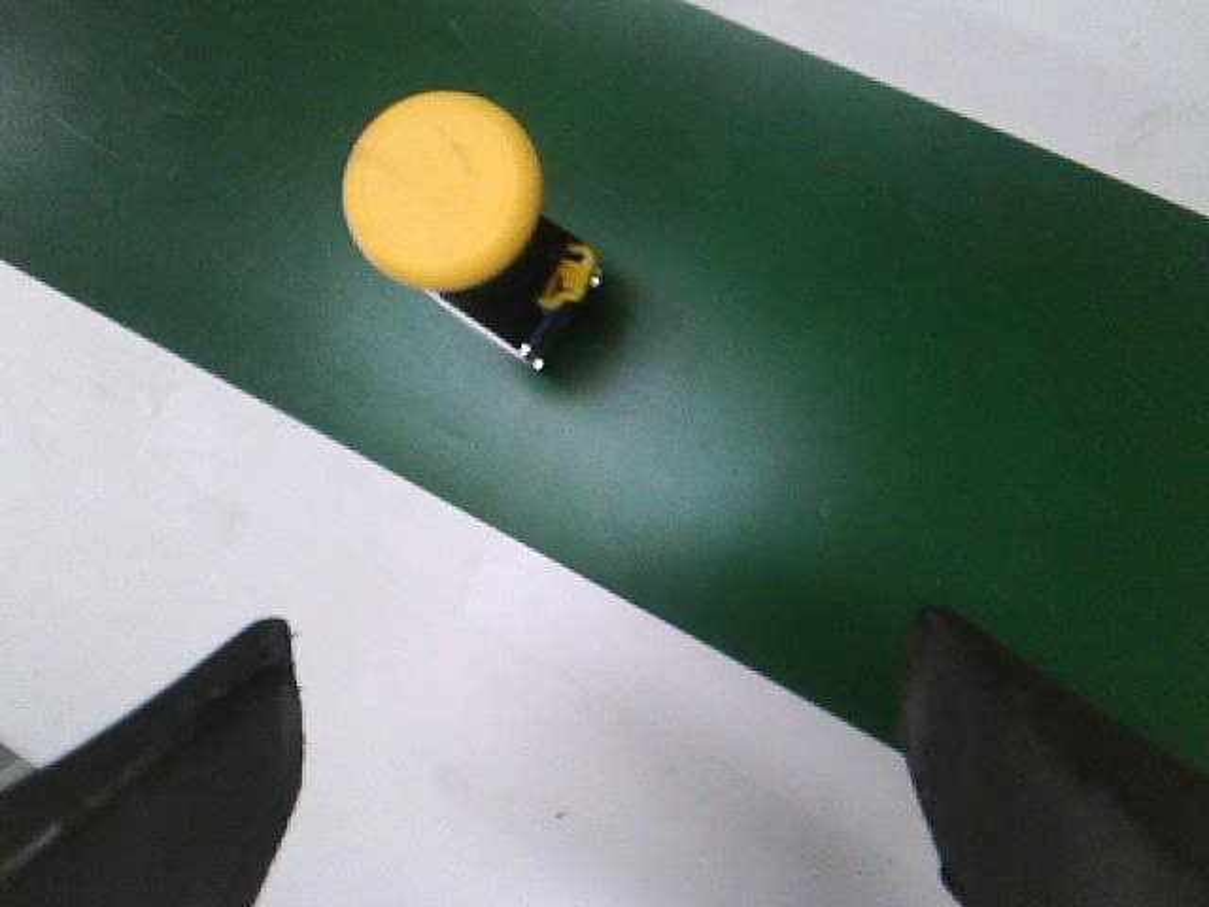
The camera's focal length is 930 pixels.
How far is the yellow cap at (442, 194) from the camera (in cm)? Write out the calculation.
Real size ~ 3.1 cm
Opposite edges: (442, 91), (442, 290)
Apparent size = 290 - 91 = 199 px
Distance from the camera = focal length * real size / apparent size = 930 * 3.1 / 199 = 14.5 cm
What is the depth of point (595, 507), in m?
0.236
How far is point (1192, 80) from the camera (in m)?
0.301
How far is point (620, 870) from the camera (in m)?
0.289
